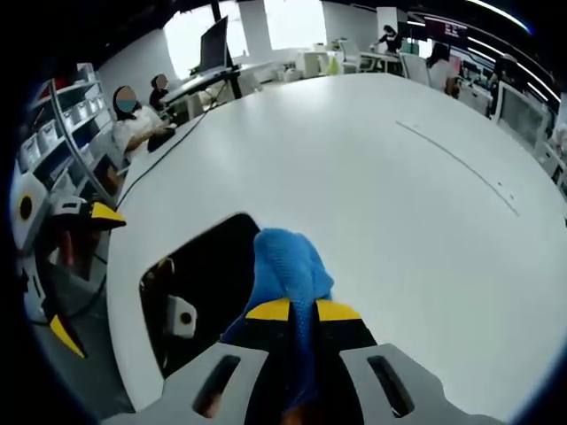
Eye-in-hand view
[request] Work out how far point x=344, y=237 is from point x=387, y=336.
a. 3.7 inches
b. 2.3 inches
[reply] a.
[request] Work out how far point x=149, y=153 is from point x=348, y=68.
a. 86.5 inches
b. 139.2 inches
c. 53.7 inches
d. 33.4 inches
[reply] b.
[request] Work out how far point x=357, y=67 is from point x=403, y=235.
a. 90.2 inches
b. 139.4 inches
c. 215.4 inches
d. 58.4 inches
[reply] b.
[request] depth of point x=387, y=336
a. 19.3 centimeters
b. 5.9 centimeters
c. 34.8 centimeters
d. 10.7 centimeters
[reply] d.
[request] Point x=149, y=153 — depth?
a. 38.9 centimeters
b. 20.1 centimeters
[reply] a.
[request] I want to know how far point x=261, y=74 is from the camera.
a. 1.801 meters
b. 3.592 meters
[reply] b.
